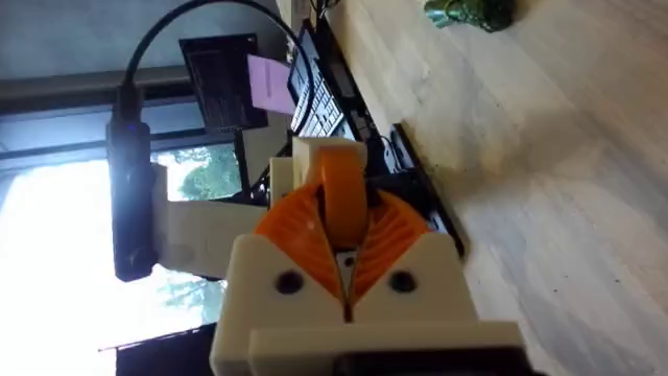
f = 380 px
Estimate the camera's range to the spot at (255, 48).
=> 200.6 cm
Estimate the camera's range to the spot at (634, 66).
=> 19.9 cm
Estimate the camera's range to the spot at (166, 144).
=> 351.4 cm
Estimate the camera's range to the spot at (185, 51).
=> 192.4 cm
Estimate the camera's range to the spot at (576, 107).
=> 23.6 cm
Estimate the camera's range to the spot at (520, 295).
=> 31.4 cm
